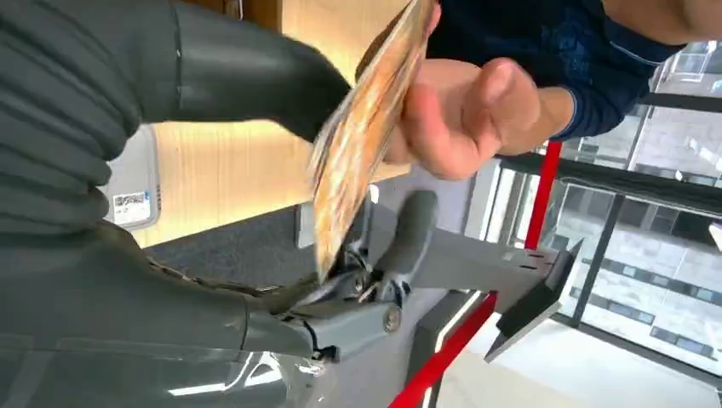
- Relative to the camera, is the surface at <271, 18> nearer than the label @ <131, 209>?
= Yes
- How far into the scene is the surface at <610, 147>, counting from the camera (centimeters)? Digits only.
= 326.1
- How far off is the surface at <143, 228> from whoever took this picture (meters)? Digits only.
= 0.283
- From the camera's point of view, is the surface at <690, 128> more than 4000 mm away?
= No
